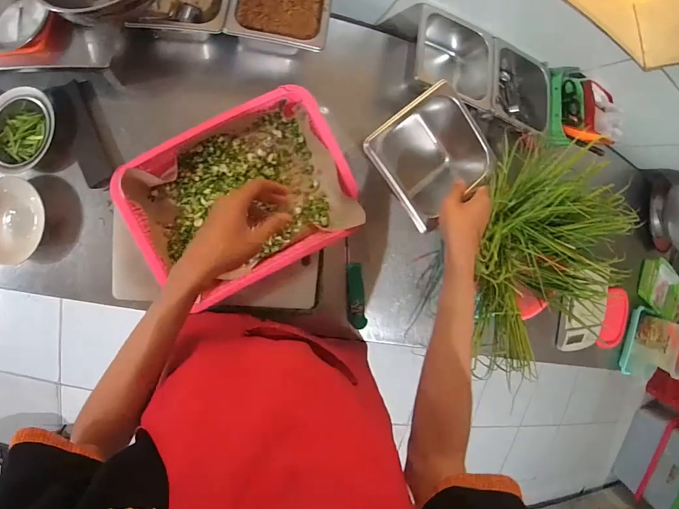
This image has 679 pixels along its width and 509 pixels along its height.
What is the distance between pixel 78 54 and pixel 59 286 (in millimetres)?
425

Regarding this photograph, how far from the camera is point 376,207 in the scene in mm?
733

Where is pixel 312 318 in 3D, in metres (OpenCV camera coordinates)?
(-0.048, 0.113, 0.711)

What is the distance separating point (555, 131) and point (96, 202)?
875 millimetres

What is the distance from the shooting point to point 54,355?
52.40 inches

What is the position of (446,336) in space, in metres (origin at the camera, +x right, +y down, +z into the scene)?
(0.136, 0.098, 0.488)

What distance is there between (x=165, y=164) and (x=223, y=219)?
0.230 metres

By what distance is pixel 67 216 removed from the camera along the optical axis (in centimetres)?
57.7

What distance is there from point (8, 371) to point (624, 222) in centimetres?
213.5

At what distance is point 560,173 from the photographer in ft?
2.098

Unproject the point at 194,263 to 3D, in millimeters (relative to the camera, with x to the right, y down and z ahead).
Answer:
(-151, 7, 404)

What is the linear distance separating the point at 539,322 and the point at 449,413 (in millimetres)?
607

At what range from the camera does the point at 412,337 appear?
2.607 ft

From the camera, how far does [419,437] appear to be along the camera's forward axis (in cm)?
47.3

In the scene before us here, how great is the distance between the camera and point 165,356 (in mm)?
386

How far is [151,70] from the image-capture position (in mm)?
621

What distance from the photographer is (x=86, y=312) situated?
133.6cm
